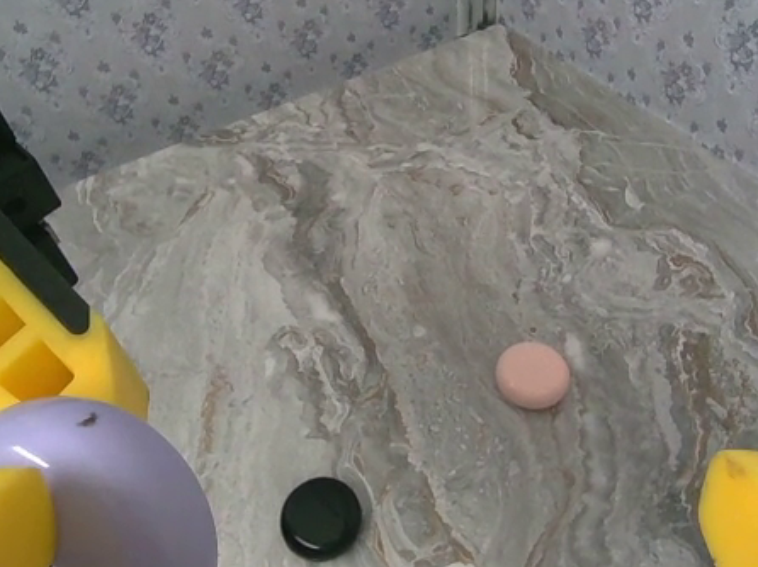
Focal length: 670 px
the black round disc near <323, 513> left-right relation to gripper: Left.
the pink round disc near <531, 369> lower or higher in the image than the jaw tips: Higher.
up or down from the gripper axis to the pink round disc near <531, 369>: Down.
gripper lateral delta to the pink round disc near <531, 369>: 4.3in right.
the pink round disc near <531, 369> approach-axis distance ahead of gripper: 11.9in.
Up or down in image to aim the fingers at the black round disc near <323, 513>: Down.
